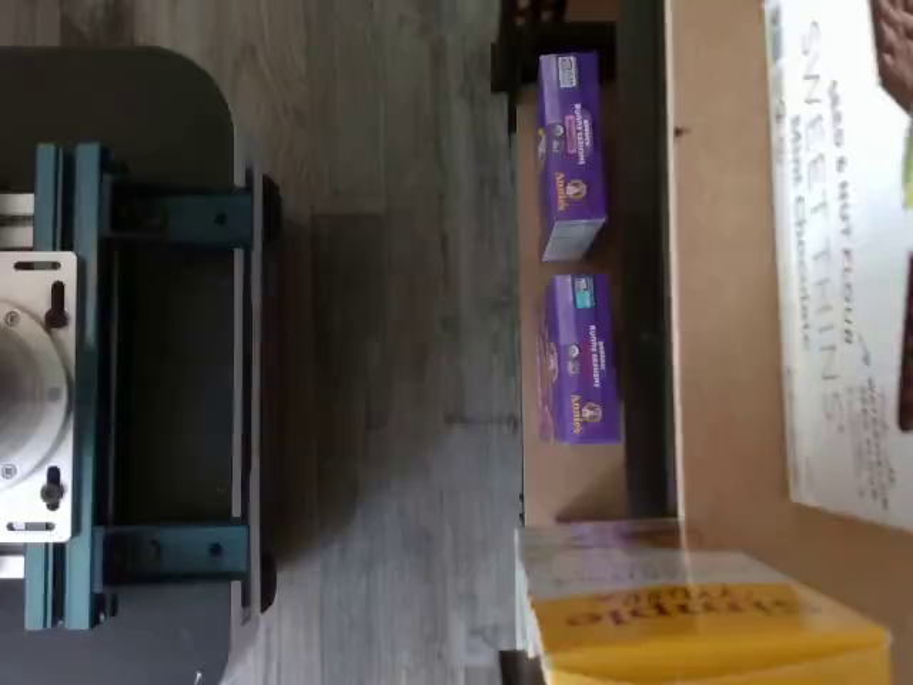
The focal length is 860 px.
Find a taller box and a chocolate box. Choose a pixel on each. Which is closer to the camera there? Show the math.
Taller box: pixel (838, 56), depth ≈ 19.6 cm
Chocolate box: pixel (568, 146), depth ≈ 70.4 cm
Comparison: 19.6 < 70.4
Answer: taller box
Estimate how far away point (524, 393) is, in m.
0.912
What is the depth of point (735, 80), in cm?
24.7
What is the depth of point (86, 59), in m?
0.645
